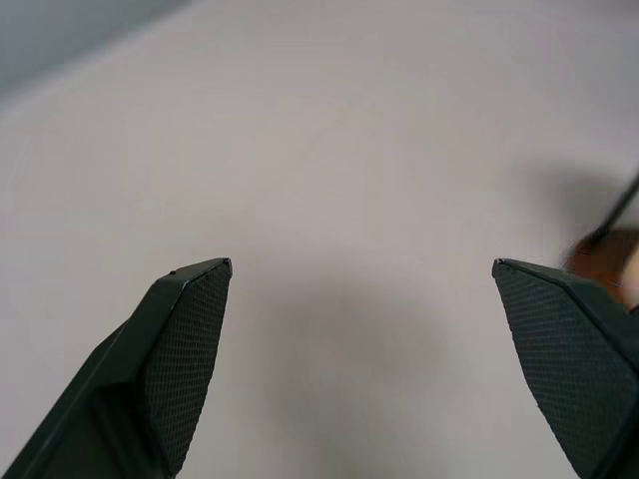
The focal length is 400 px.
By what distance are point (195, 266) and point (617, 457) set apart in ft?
0.284

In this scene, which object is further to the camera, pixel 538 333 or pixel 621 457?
pixel 538 333

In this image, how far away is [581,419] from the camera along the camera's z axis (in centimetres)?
6.9

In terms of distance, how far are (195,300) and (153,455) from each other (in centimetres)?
2.8

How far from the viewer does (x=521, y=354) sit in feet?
0.296

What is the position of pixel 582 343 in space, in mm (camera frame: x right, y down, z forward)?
(46, 18, 68)

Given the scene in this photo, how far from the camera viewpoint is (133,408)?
0.059m

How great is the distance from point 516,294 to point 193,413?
0.076m

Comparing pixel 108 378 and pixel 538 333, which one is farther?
pixel 538 333

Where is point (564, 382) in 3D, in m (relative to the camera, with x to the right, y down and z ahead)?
(0.046, 0.027, 0.073)

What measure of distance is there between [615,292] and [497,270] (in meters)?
0.176

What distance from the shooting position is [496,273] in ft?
0.333

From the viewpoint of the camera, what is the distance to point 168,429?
66mm

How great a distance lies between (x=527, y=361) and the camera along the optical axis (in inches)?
3.44

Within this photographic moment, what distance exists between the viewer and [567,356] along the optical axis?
72 mm

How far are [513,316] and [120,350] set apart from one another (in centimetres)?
8.5

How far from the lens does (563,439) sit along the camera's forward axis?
0.074 m

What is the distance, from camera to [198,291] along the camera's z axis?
0.263 feet

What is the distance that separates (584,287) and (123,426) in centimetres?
8.4

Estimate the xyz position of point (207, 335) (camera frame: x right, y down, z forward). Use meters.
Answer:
(-0.024, 0.020, 0.085)
